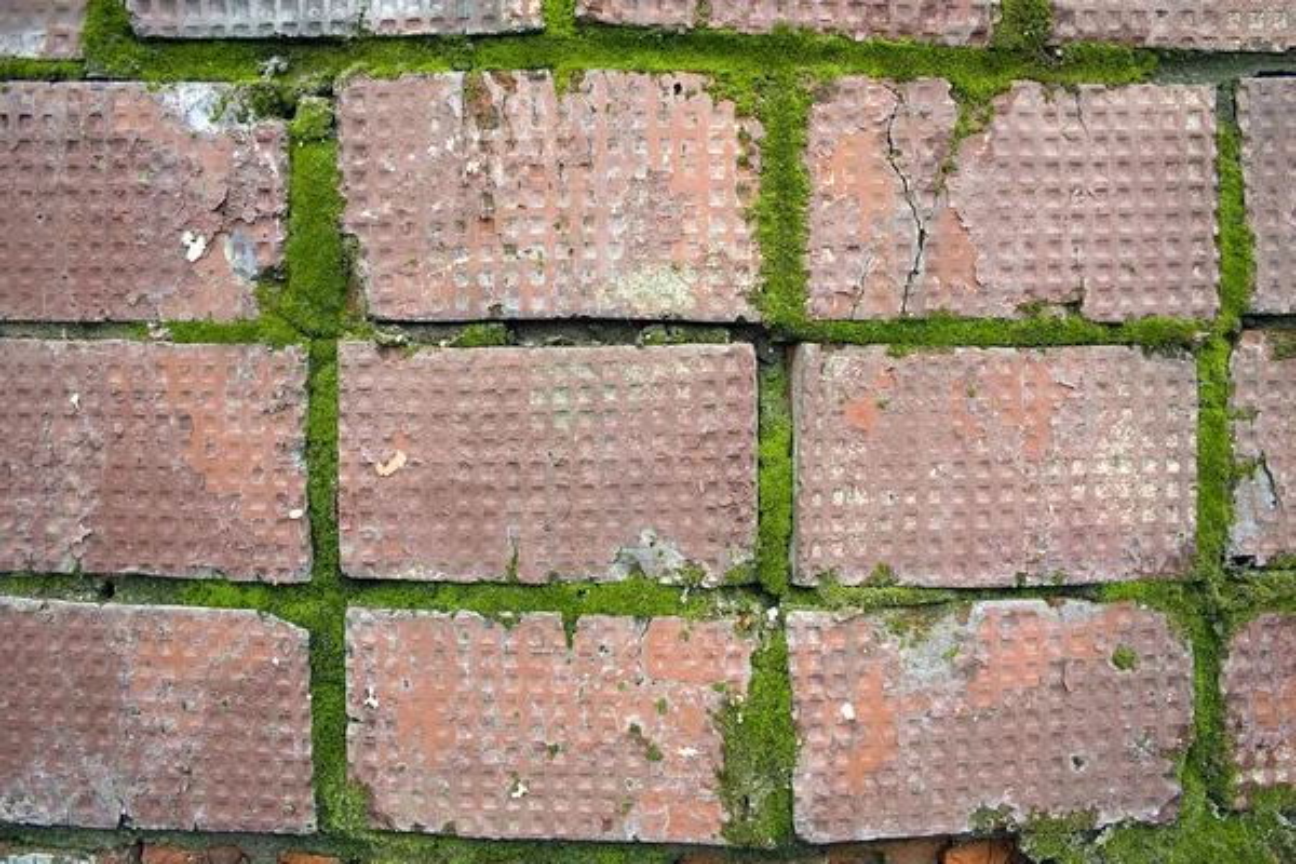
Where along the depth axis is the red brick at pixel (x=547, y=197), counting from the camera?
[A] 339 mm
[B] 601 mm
B
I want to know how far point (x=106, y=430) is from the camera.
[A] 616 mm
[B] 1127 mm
A
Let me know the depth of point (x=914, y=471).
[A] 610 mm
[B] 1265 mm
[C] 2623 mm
A
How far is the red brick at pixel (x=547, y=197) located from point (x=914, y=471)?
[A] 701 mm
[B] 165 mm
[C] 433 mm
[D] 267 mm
D
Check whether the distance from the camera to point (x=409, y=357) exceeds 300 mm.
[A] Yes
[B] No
A
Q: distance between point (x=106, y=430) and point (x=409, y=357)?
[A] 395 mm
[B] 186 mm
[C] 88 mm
B
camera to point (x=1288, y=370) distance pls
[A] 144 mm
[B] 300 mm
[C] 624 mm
C
